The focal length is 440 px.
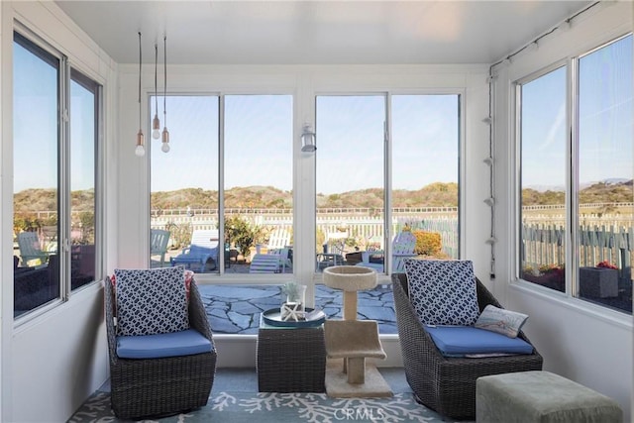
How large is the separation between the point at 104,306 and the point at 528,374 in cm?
285

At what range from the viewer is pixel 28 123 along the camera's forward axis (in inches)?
95.0

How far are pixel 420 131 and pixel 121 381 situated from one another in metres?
2.99

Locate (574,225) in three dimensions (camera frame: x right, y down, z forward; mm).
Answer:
(1717, 93, 2943)

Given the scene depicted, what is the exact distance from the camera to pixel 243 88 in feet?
12.5

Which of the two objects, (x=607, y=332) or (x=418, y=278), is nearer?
(x=607, y=332)

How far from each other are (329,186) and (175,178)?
4.39ft

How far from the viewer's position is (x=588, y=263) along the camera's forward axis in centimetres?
283

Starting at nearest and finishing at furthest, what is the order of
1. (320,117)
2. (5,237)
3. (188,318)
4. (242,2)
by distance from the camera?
(5,237)
(242,2)
(188,318)
(320,117)

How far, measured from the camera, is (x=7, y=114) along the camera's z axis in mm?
2137

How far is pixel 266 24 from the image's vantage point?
9.48ft

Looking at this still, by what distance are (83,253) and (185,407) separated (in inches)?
51.5

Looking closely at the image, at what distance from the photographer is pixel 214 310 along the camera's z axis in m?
3.84

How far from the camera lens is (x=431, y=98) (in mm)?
3881

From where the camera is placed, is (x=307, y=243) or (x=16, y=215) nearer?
(x=16, y=215)

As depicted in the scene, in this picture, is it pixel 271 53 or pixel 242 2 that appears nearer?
pixel 242 2

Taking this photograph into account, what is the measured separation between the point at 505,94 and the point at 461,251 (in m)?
1.37

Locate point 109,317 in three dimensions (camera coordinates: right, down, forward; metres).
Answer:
(-1.37, 0.70, 2.90)

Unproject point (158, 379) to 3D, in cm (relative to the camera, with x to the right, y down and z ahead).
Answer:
(-99, 106, 277)

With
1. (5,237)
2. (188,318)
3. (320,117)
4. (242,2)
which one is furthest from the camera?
(320,117)

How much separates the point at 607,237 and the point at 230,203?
2791 mm

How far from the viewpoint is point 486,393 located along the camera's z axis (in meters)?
2.39

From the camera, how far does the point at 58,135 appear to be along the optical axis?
2.76 metres
